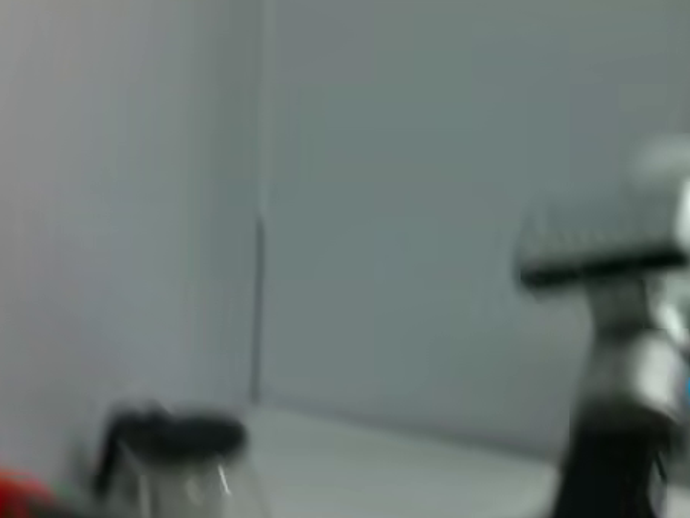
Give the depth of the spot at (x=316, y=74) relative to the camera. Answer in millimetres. 919 mm
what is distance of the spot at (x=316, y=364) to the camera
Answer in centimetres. 99.6 cm
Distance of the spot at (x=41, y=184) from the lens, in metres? 0.661 m
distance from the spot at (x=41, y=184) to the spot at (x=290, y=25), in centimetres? 34.8 cm
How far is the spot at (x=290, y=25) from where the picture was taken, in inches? 36.0 in
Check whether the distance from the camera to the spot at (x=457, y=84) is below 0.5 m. Nope
